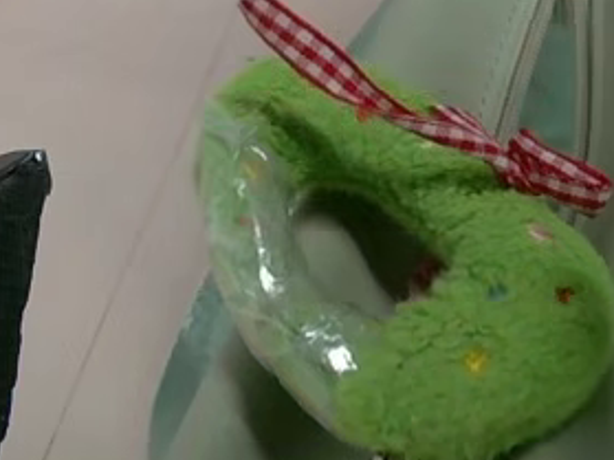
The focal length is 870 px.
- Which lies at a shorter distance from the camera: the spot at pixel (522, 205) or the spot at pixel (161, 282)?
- The spot at pixel (522, 205)
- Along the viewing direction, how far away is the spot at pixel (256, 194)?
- 14.2 centimeters
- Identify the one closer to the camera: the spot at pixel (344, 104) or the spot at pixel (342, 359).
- The spot at pixel (342, 359)
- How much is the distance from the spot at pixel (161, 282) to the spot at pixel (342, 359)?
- 22.6 centimeters
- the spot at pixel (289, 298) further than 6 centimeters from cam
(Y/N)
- Y
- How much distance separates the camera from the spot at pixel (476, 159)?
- 14.4 centimeters
